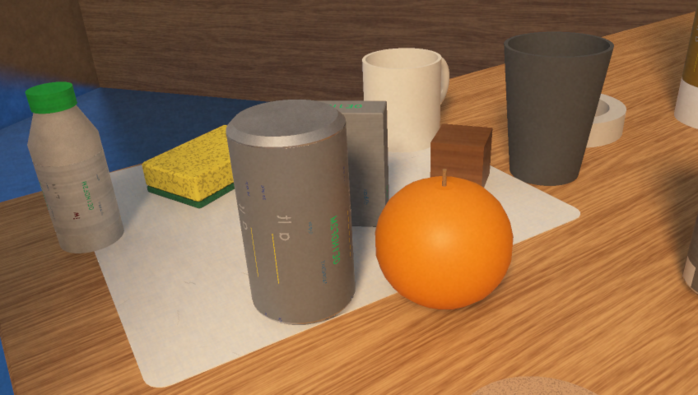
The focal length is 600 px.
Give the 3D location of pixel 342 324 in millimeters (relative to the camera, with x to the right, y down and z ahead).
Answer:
(-4, 76, 362)

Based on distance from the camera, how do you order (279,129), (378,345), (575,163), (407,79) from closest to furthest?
(279,129), (378,345), (575,163), (407,79)

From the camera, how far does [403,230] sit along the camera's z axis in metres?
0.335

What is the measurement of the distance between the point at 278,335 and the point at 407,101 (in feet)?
0.923

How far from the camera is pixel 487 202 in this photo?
0.341 m

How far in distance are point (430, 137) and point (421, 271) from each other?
0.901 feet

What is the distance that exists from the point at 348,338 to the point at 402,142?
268mm

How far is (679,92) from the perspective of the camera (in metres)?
0.618

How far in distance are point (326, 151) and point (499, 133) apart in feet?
1.126

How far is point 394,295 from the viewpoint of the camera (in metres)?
0.384

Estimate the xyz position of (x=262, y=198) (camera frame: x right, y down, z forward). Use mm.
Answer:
(-46, 1, 320)

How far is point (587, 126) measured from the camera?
0.482 m

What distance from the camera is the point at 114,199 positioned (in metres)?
0.456

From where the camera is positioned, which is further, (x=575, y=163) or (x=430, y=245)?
(x=575, y=163)

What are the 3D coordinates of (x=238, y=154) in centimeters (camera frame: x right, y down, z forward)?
(-5.8, -2.3, 31.6)

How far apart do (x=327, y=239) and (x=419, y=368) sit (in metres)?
0.086

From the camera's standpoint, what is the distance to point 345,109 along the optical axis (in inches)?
16.77

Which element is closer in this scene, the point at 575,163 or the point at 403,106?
the point at 575,163

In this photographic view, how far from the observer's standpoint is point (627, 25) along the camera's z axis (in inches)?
103.14

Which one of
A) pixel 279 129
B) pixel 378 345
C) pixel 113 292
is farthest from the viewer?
pixel 113 292

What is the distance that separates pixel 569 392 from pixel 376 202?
0.197 meters

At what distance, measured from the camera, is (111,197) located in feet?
1.477

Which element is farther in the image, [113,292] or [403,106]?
[403,106]
